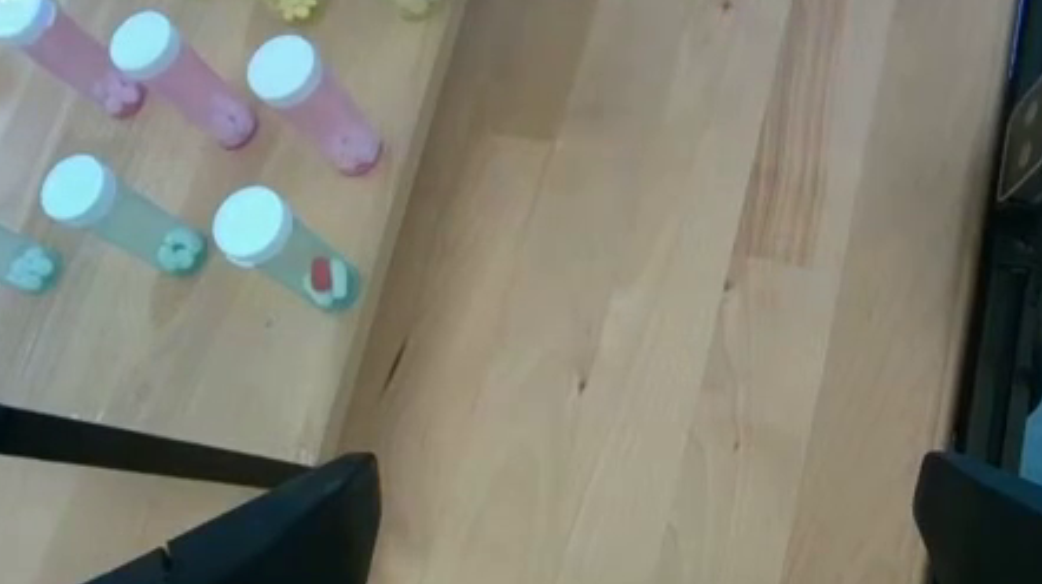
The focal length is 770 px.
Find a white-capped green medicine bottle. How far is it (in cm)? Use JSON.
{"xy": [90, 201], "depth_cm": 27.5}
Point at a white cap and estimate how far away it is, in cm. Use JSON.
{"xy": [253, 217], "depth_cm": 25.9}
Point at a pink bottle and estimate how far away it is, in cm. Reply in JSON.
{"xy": [154, 57], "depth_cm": 28.9}
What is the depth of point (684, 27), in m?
0.37
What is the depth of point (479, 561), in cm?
32.0
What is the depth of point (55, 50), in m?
0.32
